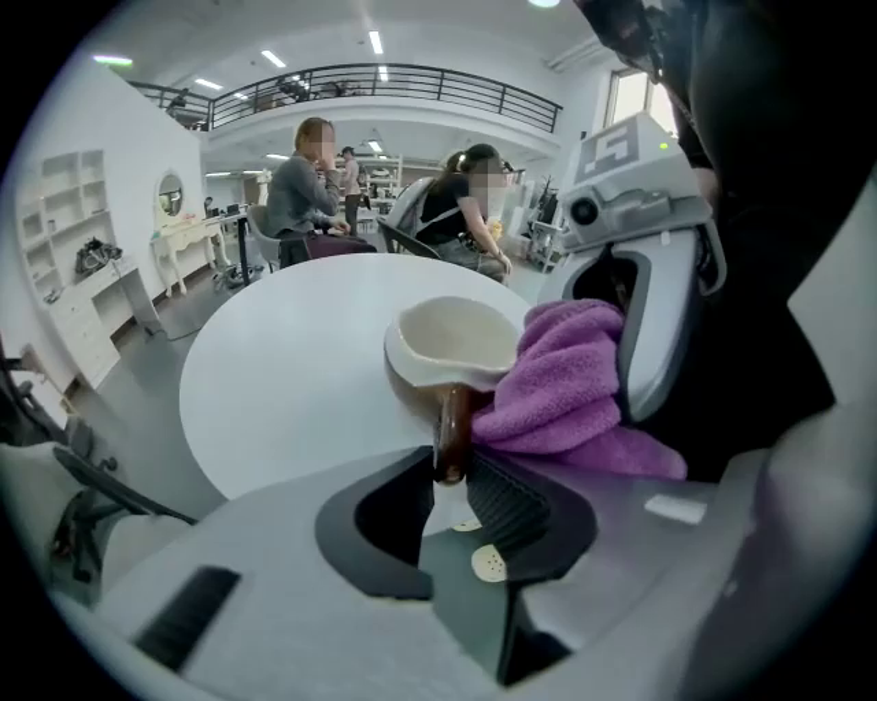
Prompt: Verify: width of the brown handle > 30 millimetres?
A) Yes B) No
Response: B)

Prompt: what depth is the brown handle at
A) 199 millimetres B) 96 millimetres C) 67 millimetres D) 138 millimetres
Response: B)

